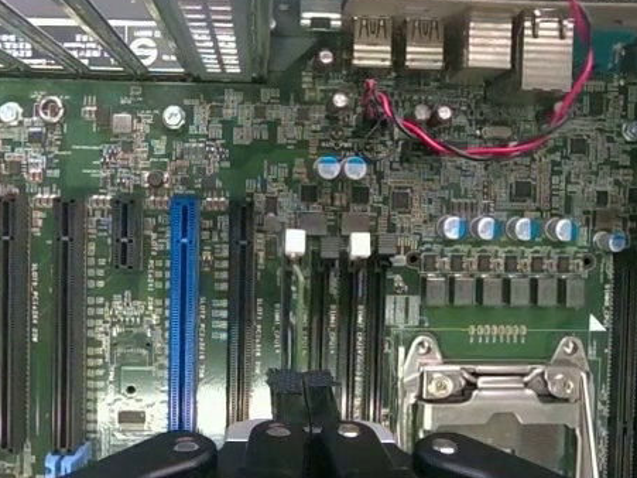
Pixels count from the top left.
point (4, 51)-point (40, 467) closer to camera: Point (4, 51).
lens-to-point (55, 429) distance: 0.197m.
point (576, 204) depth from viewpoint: 0.216m.
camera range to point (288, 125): 0.202m.
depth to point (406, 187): 0.209m.
